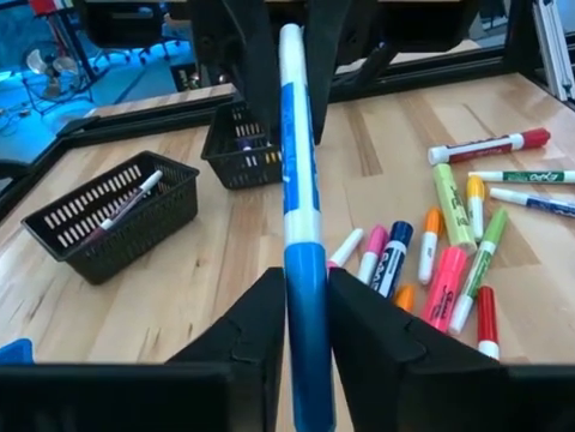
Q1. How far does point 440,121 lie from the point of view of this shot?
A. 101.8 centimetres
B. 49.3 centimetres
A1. B

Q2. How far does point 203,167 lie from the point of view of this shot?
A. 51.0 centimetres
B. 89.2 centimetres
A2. A

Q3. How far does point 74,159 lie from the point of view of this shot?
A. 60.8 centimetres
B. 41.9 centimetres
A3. A

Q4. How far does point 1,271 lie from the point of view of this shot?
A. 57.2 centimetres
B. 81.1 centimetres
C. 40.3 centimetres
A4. C

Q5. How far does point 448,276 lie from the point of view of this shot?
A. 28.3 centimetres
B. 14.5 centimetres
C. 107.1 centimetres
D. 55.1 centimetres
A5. A

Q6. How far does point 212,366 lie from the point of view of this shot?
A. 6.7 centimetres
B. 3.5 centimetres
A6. B

